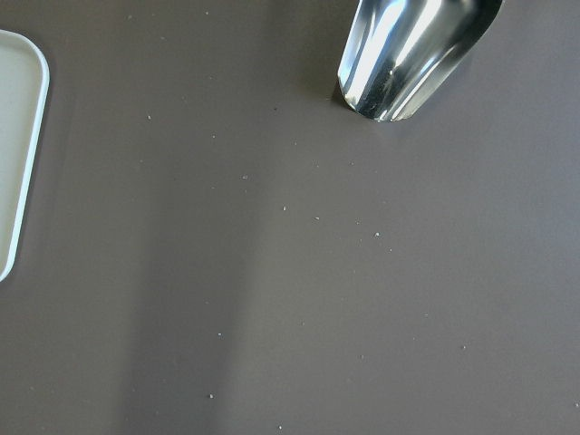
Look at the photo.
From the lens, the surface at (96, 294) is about 36 centimetres away.
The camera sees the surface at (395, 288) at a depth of 35 centimetres.
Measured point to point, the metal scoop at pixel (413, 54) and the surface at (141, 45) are 22 centimetres apart.
